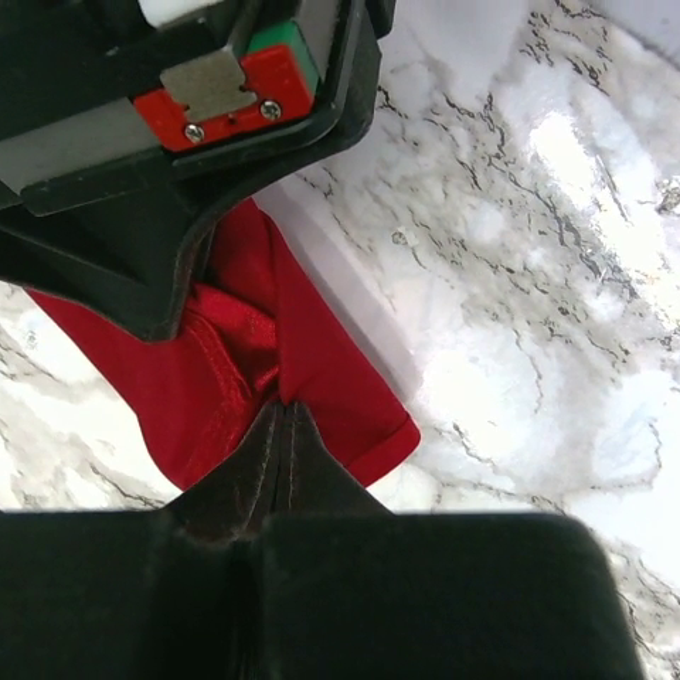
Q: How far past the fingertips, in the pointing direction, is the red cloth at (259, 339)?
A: 2.2 cm
